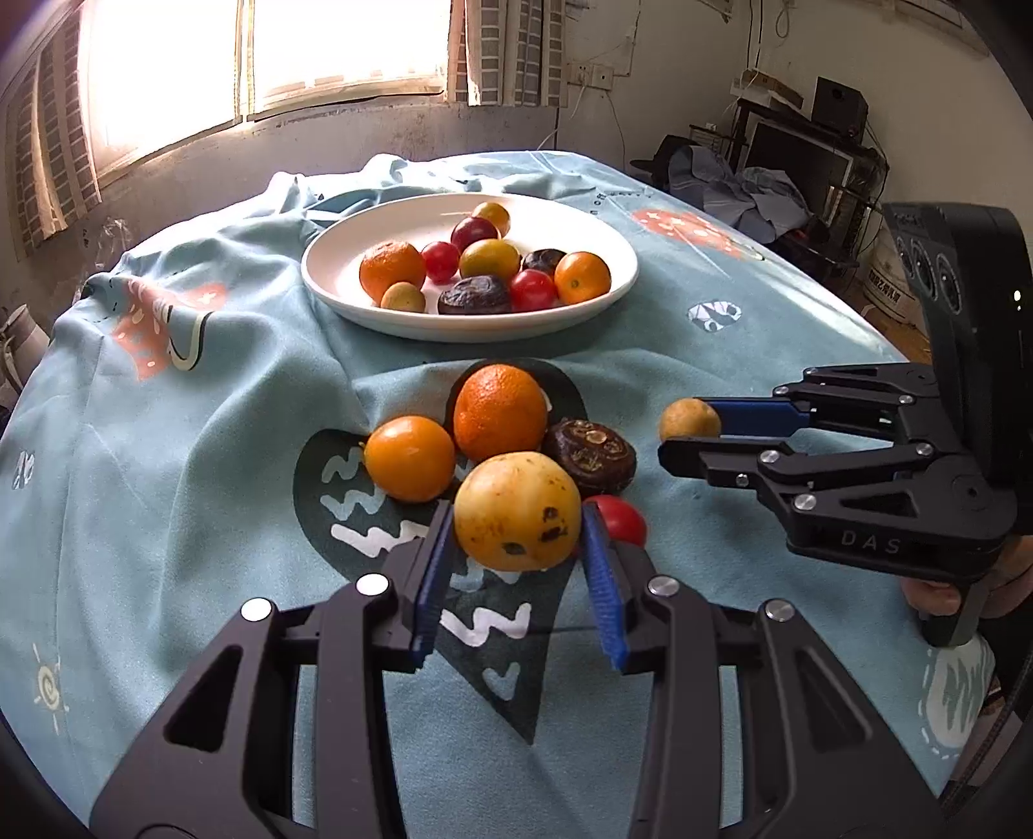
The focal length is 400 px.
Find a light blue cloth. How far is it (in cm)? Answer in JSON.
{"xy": [188, 479], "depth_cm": 13.1}
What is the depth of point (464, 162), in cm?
55.8
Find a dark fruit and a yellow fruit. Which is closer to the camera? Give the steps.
Dark fruit: pixel (478, 295), depth ~ 21.7 cm
Yellow fruit: pixel (518, 505), depth ~ 10.5 cm
Depths: 10.5 < 21.7
Closer to the camera: yellow fruit
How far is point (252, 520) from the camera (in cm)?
14.2
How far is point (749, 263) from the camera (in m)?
0.36
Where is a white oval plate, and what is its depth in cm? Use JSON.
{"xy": [421, 219], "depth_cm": 34.9}
